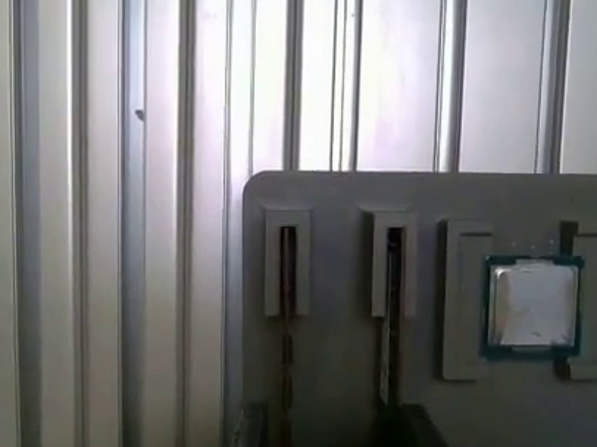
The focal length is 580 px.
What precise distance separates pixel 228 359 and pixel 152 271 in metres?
0.04

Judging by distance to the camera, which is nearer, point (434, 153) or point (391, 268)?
point (391, 268)

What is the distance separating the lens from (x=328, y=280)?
0.702ft

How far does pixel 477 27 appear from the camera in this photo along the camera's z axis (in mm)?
222

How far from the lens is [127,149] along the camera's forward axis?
0.22 m

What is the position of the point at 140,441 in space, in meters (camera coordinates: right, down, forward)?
(-0.062, 0.086, 0.221)

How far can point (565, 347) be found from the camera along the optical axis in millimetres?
210

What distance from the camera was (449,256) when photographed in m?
0.21

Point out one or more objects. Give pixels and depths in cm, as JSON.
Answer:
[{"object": "grey parts tray", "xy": [334, 218], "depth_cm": 21.3}, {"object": "square processor chip", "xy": [535, 305], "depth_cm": 20.7}]

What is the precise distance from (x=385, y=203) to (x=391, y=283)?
0.096 ft

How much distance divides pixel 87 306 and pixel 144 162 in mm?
59

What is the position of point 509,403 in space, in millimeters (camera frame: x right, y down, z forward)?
(81, 69, 219)

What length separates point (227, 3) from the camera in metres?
0.22

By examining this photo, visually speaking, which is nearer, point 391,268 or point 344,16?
point 391,268

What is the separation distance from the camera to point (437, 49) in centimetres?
22.2

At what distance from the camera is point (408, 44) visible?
221mm

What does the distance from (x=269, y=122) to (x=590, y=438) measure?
0.17 metres
